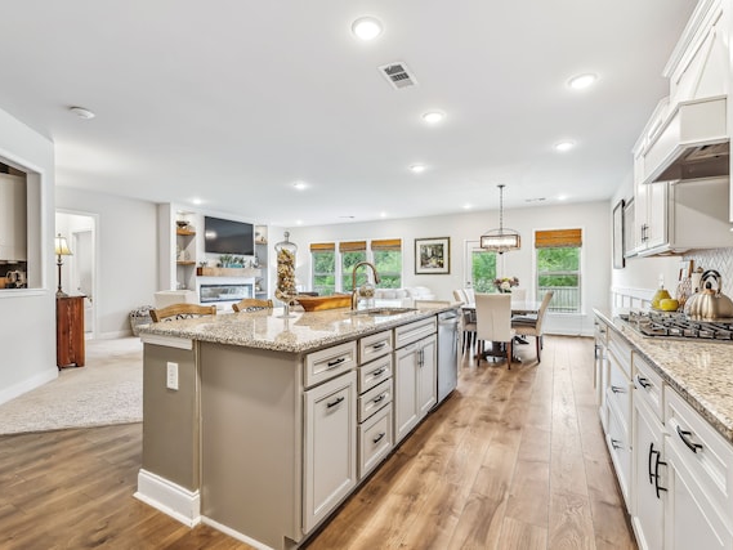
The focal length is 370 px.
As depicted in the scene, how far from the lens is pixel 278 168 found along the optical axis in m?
4.85

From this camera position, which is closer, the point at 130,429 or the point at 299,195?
the point at 130,429

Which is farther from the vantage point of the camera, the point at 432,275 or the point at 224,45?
the point at 432,275

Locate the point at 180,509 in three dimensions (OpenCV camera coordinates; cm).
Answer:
(-90, 114, 181)

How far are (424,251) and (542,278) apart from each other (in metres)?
2.58

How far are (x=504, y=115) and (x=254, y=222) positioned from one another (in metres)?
7.13

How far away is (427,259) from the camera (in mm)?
8706

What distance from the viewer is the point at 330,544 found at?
164 cm

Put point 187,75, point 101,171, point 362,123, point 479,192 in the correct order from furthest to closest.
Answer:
point 479,192 > point 101,171 > point 362,123 > point 187,75

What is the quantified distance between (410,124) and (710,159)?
2.22 meters

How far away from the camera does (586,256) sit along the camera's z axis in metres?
7.20

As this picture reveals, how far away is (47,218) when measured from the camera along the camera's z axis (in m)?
3.90

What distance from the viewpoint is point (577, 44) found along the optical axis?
7.38 feet

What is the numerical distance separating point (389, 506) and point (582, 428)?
182cm

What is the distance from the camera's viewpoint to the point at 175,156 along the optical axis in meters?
4.37

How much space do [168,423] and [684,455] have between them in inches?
81.5

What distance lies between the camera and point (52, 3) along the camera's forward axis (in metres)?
1.92

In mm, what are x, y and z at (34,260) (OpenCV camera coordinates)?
(-3440, -146, 3858)

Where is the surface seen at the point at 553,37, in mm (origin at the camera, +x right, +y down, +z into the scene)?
(1094, -1389, 2192)

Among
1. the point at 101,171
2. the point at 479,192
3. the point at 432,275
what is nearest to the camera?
the point at 101,171

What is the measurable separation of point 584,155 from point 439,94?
242 centimetres

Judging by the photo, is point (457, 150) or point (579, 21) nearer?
point (579, 21)

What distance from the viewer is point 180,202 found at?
282 inches
